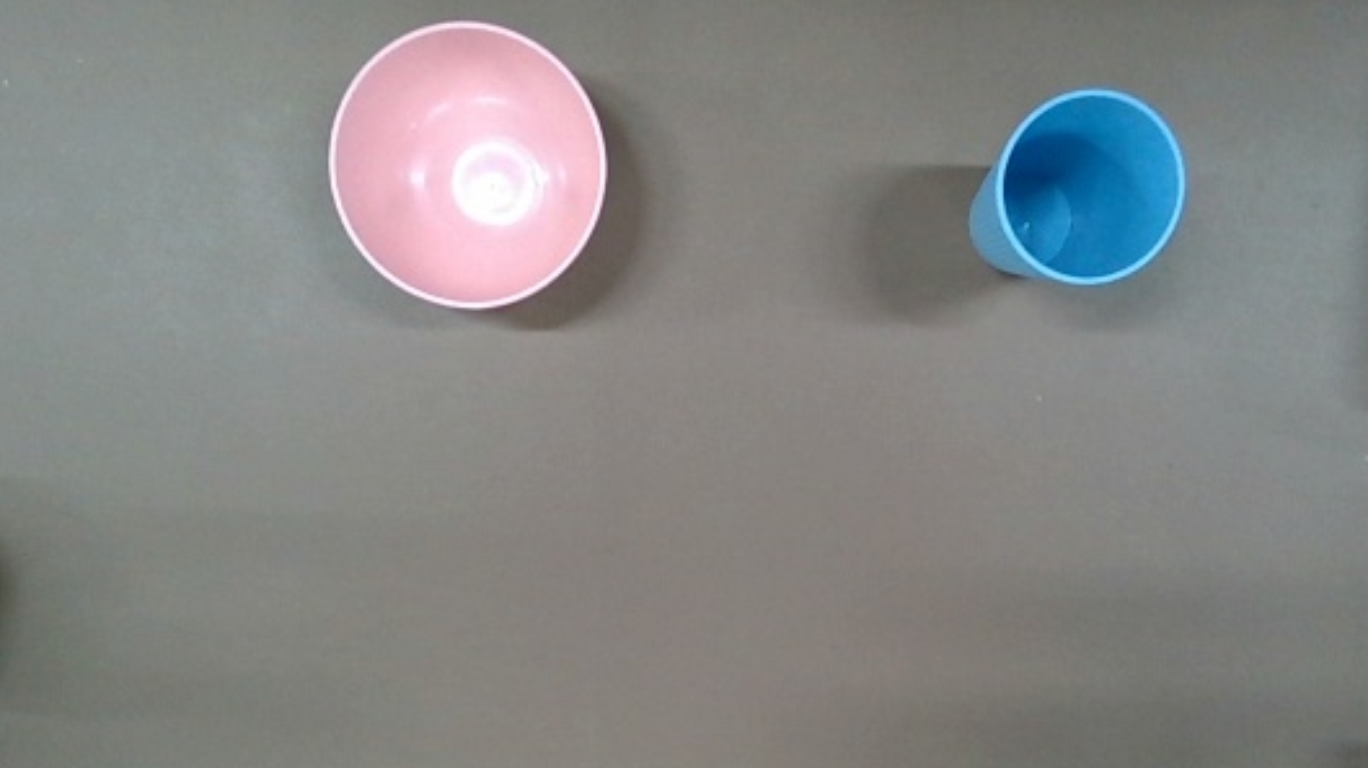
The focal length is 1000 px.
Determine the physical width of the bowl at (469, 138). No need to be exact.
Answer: I'd say 137 mm.
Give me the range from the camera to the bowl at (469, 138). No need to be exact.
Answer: Its depth is about 526 mm.
